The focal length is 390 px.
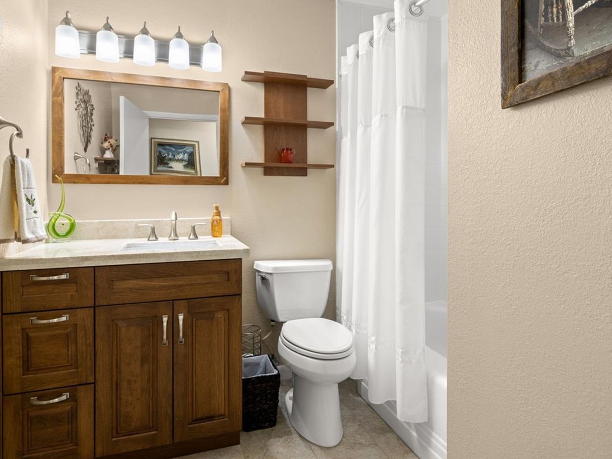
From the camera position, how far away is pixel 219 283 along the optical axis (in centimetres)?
176

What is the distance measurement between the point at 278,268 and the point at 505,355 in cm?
150

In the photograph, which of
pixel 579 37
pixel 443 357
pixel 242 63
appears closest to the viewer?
pixel 579 37

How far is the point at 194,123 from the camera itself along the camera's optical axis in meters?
2.29

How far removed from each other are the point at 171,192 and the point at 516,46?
6.42 feet

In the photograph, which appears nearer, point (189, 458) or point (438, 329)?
point (189, 458)

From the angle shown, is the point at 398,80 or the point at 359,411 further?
the point at 359,411

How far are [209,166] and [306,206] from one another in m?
0.67

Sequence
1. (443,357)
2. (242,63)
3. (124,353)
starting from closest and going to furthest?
1. (124,353)
2. (443,357)
3. (242,63)

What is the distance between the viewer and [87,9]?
2.08 metres

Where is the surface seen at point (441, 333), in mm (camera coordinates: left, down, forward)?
(-891, 674, 2636)

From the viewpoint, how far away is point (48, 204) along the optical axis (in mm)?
2079

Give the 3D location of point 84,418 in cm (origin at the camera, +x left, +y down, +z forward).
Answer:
(89, 75, 161)

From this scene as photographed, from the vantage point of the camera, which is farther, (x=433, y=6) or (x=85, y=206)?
(x=433, y=6)

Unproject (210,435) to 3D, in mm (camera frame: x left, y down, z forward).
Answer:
(426, 910, 1788)

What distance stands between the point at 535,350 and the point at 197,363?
4.58 feet

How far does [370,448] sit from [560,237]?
155 cm

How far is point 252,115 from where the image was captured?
241 centimetres

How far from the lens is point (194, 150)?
2.29 metres

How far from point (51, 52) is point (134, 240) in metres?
1.10

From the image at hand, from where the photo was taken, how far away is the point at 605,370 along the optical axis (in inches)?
24.5

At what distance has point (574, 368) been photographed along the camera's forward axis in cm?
67

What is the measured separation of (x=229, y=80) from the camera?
2.33m
